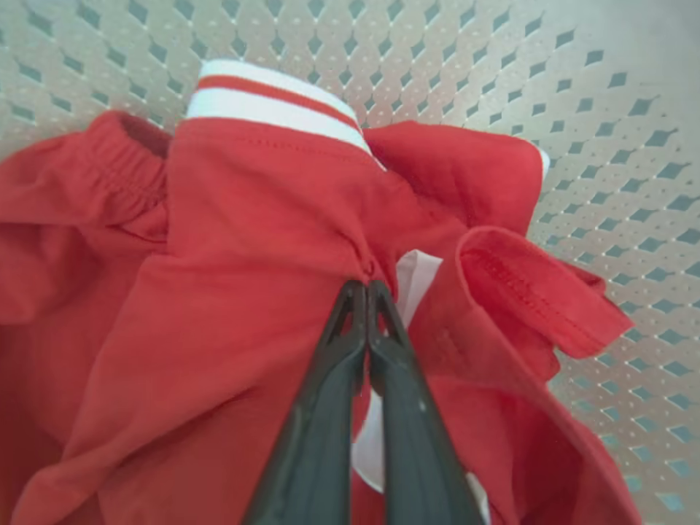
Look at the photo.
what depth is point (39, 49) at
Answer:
10.3cm
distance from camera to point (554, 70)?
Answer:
13.2cm
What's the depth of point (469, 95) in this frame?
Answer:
15.2cm
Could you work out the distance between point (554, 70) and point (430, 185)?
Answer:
6.3cm
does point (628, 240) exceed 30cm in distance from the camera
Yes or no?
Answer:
no
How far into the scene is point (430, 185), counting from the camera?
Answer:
15.3cm
